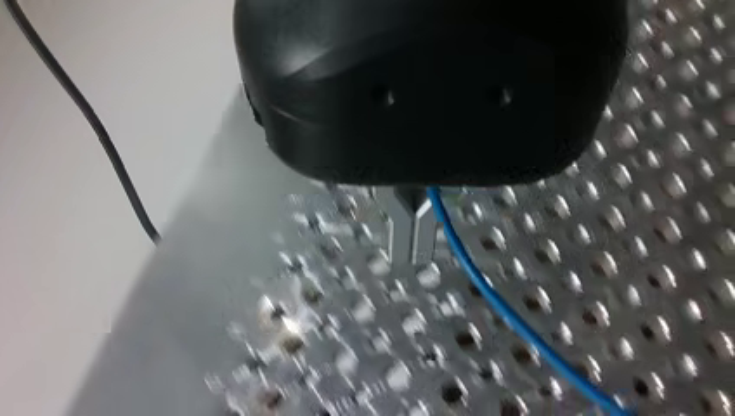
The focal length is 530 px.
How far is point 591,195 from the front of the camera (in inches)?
8.13

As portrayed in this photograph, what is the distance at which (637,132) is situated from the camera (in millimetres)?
216

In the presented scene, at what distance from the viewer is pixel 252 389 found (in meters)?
0.192

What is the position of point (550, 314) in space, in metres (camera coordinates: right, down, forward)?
(0.063, 0.032, 0.188)

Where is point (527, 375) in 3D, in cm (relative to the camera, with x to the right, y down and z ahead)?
(5.3, 5.2, 18.1)

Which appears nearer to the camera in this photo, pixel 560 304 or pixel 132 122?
pixel 560 304

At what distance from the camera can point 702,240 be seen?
194 millimetres

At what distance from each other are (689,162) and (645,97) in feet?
0.111

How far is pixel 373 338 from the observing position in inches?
7.60

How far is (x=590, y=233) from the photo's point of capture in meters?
0.200

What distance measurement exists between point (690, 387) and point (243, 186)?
0.604 feet

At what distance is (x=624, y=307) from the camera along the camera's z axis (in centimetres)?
18.6

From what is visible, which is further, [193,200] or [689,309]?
[193,200]

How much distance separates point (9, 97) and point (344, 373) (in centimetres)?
22.9

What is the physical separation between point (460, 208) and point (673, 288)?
0.264ft

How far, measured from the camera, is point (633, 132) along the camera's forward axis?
0.710 feet

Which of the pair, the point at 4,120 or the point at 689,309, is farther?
the point at 4,120

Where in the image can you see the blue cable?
(493, 304)
